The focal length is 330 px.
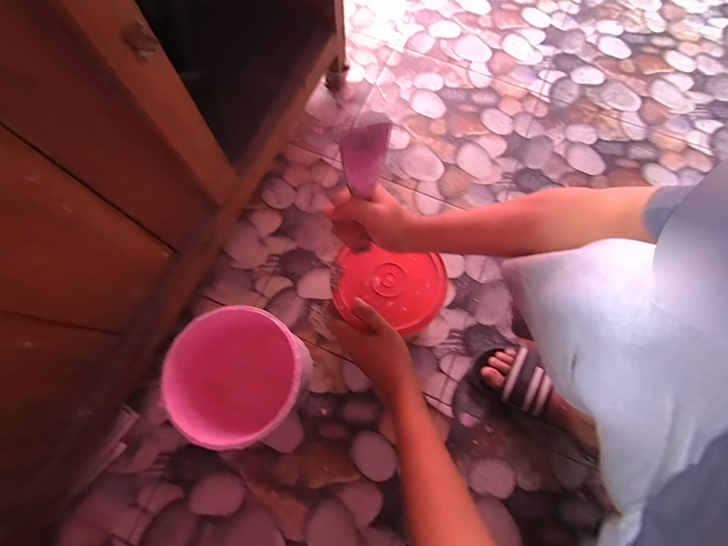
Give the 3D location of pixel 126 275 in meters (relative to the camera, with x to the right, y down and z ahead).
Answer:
(-0.317, 0.004, 0.436)

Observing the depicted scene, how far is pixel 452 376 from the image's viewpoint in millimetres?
625

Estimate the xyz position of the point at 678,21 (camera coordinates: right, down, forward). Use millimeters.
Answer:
(887, -710, 924)

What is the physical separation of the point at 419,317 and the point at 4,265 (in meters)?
0.440

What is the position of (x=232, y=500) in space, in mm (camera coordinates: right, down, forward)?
(-224, 387, 555)

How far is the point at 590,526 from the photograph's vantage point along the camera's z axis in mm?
552

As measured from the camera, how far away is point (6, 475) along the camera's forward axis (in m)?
0.378

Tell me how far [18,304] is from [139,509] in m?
0.417

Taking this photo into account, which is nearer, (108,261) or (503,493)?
(108,261)

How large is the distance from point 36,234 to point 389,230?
0.345 metres

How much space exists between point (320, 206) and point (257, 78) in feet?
0.876

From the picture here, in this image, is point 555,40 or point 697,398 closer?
point 697,398

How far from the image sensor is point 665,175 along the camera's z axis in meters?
0.771

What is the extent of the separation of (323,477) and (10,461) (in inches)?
16.06

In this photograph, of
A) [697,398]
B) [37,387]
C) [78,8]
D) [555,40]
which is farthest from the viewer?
[555,40]

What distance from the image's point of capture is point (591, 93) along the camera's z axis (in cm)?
83.4

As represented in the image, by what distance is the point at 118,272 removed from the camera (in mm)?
423

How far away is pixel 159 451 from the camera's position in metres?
0.566

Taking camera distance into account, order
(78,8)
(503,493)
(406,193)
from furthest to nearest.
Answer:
(406,193), (503,493), (78,8)

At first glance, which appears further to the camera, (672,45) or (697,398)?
(672,45)

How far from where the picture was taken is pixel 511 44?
2.926 ft

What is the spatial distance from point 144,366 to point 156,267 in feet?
0.513

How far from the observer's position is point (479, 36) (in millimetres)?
899
